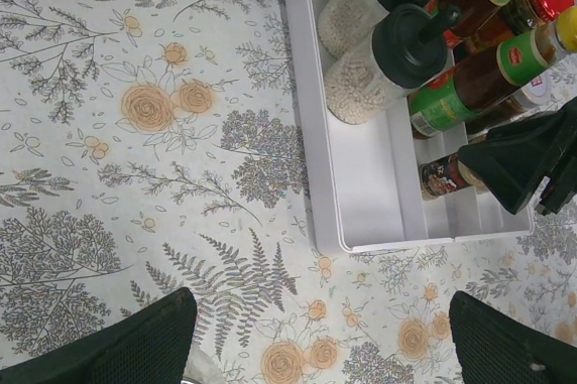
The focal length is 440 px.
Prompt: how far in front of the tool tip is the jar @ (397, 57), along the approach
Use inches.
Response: 9.9

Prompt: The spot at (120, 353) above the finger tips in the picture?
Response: no

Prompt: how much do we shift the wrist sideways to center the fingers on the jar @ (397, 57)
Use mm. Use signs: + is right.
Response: +56

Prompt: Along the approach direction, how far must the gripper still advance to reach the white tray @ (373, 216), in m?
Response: 0.219

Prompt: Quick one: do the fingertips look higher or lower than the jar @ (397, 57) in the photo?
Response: lower

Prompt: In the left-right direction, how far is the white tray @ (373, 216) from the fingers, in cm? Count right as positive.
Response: +4.6

